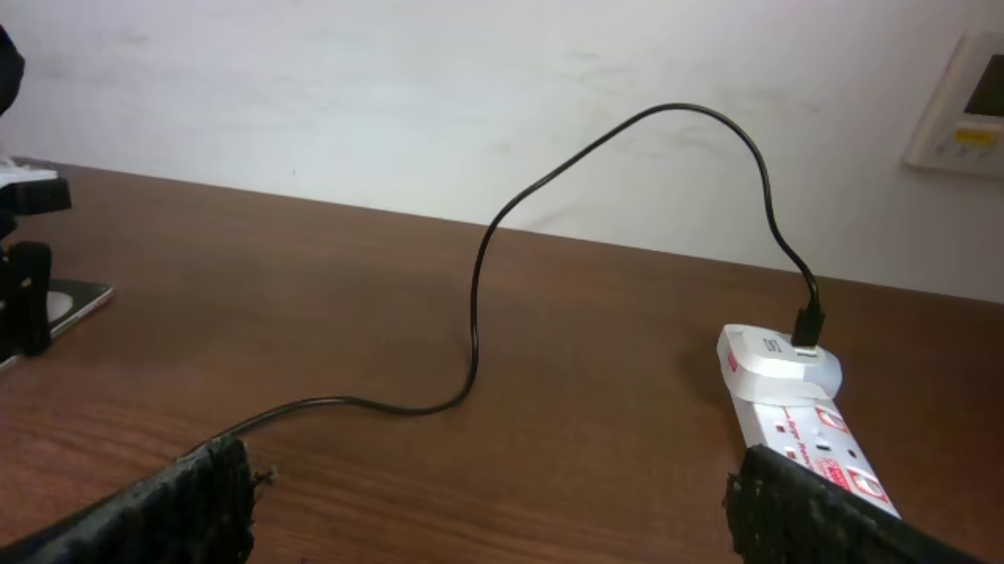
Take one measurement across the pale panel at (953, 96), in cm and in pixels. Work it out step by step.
True span ~ 11.5 cm
Opposite edges: (953, 54), (953, 171)
Span in pixels = 171 - 54 = 117 px
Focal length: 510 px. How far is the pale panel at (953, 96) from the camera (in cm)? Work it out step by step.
Depth = focal length * true span / span in pixels = 510 * 11.5 / 117 = 50.1 cm
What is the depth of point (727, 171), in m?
0.560
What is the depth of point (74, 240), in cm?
51.0
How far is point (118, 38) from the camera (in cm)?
59.3
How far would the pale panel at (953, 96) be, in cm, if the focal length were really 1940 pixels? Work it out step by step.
Depth = focal length * true span / span in pixels = 1940 * 11.5 / 117 = 190.7 cm
